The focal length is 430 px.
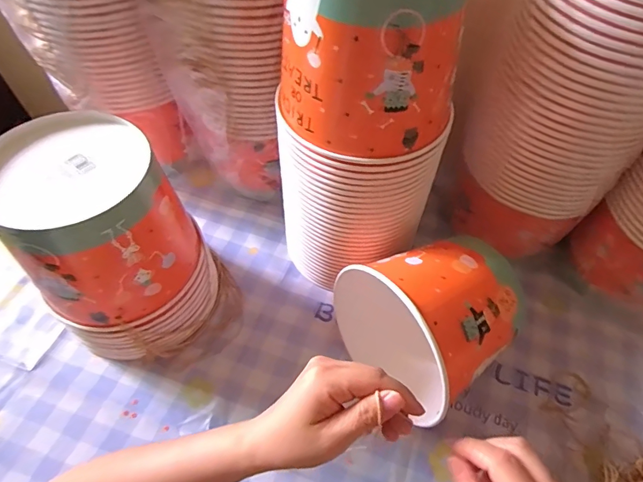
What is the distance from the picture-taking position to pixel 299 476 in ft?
1.352

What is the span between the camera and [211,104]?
470 mm

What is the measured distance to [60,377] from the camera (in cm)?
46.8

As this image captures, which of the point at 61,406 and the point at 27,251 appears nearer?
the point at 27,251

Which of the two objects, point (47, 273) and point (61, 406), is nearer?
point (47, 273)

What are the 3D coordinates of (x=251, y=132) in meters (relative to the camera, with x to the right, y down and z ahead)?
(-0.078, -0.124, 0.494)

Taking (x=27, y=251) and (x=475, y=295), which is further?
(x=475, y=295)

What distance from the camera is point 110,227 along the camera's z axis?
1.115ft

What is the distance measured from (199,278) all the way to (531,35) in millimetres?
386

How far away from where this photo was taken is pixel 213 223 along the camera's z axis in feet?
1.955

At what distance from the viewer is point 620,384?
46.4cm

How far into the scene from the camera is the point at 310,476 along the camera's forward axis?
41.4cm

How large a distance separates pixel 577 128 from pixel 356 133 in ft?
0.634

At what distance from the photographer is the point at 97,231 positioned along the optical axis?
335 mm

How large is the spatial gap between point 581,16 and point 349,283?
290mm

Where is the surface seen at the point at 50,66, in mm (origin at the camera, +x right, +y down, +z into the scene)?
(-300, -195, 499)

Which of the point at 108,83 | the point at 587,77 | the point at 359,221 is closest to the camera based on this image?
the point at 587,77

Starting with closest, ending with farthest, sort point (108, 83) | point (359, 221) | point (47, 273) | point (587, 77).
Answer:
point (587, 77) → point (47, 273) → point (359, 221) → point (108, 83)

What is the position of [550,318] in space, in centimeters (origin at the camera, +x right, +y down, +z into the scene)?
(28.1, 9.5, 50.4)

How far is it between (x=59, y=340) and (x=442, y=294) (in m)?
0.417

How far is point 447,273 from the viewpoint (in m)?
0.380

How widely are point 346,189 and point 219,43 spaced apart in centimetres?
18.3

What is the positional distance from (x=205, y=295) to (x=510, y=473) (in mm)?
348
